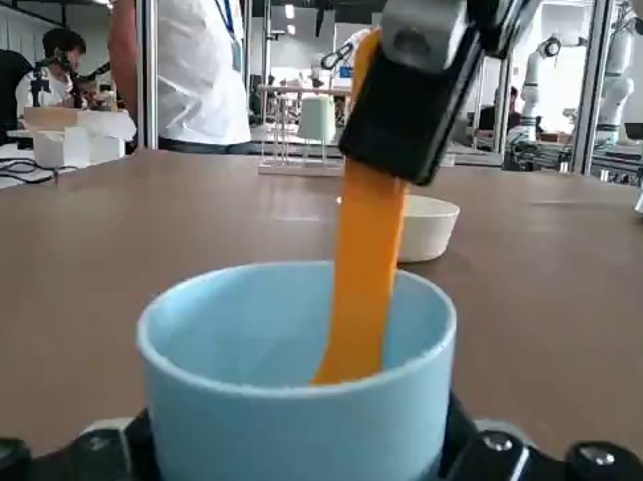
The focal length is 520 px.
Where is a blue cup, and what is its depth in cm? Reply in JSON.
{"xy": [294, 444], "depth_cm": 8.5}
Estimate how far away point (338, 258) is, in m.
0.13
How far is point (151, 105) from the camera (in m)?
1.32
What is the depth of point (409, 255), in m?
0.46
